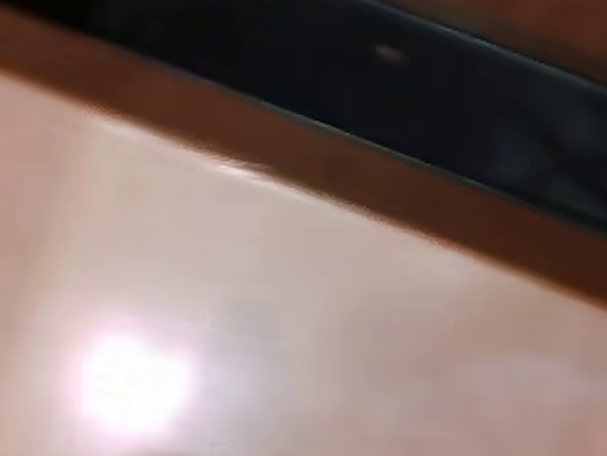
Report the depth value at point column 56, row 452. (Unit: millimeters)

289 mm

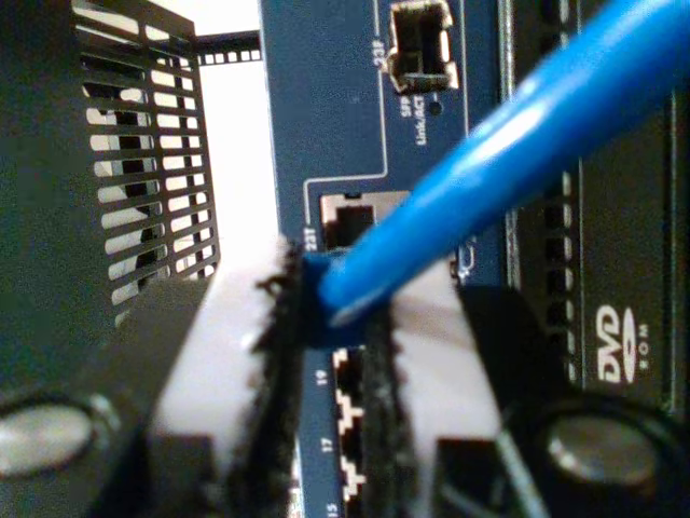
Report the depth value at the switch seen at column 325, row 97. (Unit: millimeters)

128 mm

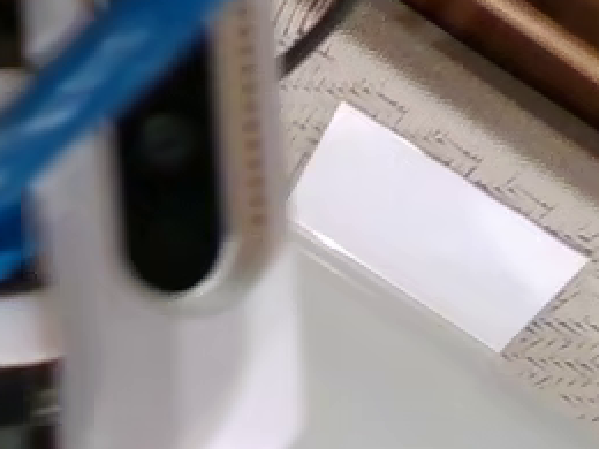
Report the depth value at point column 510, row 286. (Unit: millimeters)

1472 mm

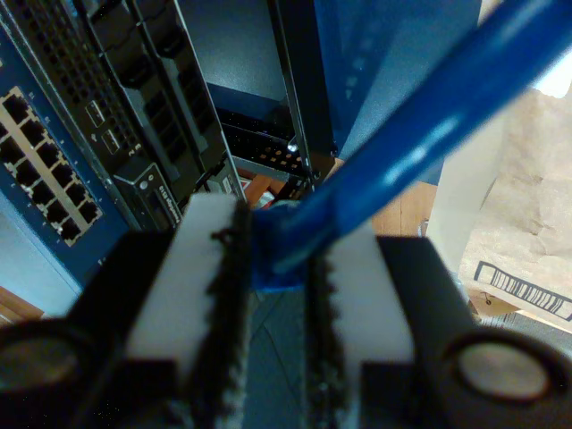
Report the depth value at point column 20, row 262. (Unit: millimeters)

331 mm

